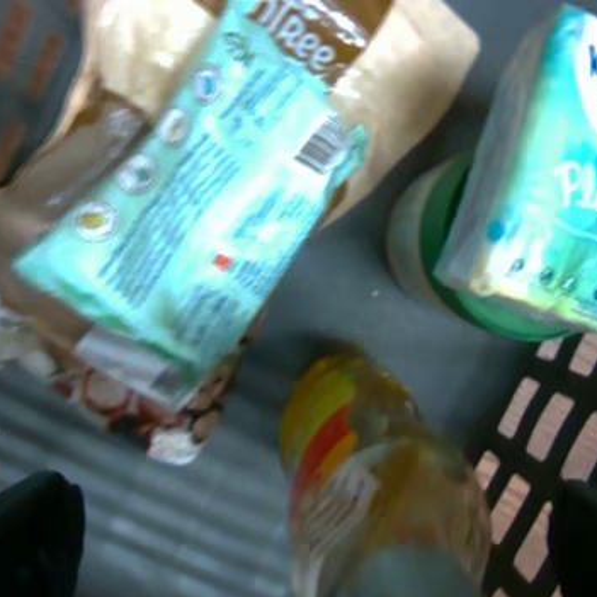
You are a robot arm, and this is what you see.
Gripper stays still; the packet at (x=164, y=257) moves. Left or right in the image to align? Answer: right
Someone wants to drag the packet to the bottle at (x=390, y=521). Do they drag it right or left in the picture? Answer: right
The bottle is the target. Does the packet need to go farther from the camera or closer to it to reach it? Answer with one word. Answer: closer
